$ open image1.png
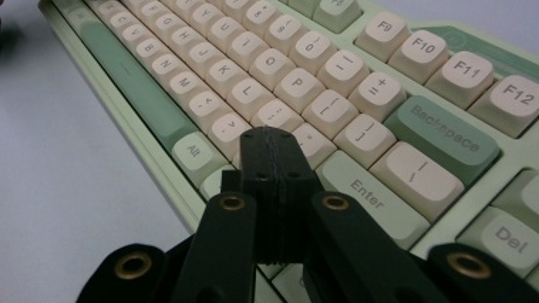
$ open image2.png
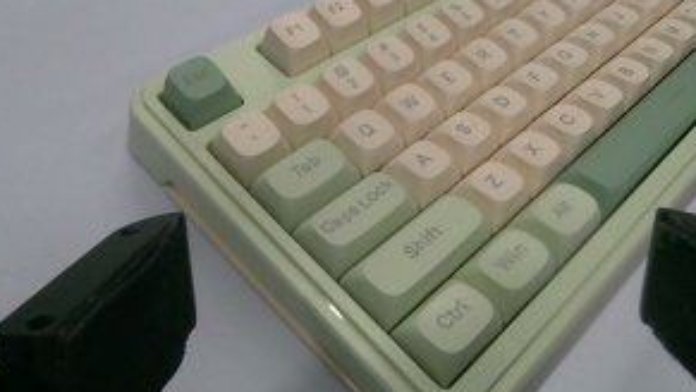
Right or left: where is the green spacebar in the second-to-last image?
left

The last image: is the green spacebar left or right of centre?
right

